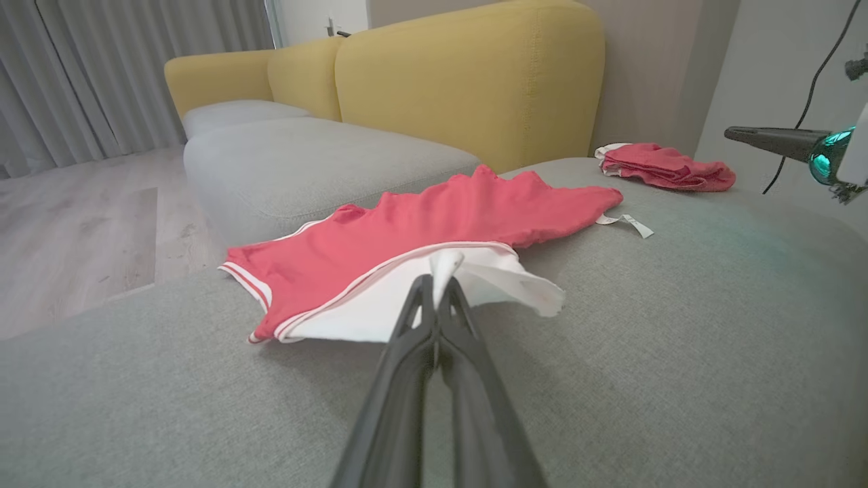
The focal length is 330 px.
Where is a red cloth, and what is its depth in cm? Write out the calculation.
Position in the image: (667, 170)
Opposite edges: (606, 153), (733, 183)
Size in the image = √((733 - 606)² + (183 - 153)²) = 130 px
Physical size ≈ 19.2 cm
Distance = focal length · physical size / size in the image = 330 · 19.2 / 130 = 48.7 cm
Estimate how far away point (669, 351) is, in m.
0.226
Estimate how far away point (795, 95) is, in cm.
74.7
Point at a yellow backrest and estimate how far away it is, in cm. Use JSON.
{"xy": [477, 78], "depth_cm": 82.4}
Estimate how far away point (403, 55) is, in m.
1.041
